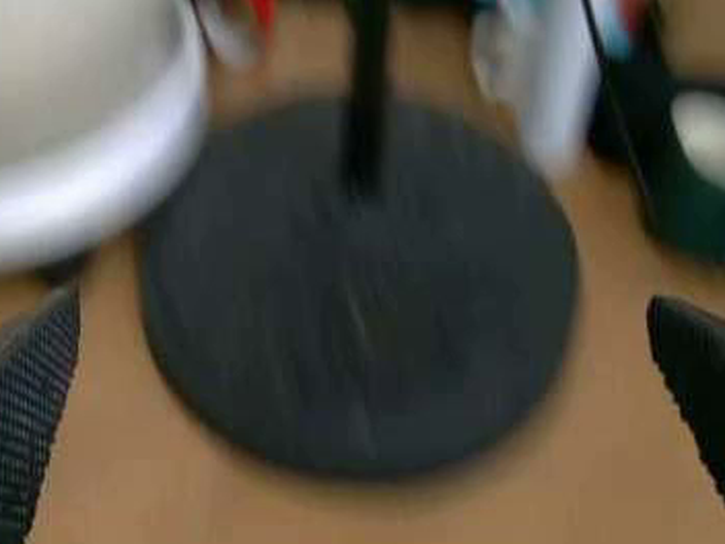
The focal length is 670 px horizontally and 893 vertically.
Estimate how far from the lens the spot at (x=361, y=417) is. Answer in cm. Number only. 50.1
Does the gap between the lens and the spot at (x=713, y=202) exceed 100 cm? True or false? False.
Tell me the distance between the spot at (x=713, y=202) and the spot at (x=299, y=353). Answer in cm. Number only. 40.2
I want to know how far the spot at (x=299, y=353) is from the camera. Answer in cm. Number only. 51.5
So how far away from us is the spot at (x=386, y=538) in this picture? Answer in cm. Number only. 47.3
From the camera, how far is the spot at (x=641, y=481)? Answer in cm. Number only. 52.0
Please determine how far apart the spot at (x=553, y=200) and the spot at (x=386, y=538) are. Answer in cm. Number only. 28.8
So how far away from us is the spot at (x=56, y=178) in this picture? Answer in cm. Number only. 56.7
